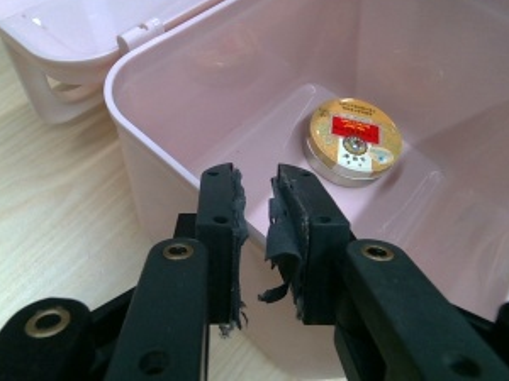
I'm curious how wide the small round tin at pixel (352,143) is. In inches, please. 2.6 in
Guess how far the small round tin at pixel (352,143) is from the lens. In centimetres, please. 26.9 cm
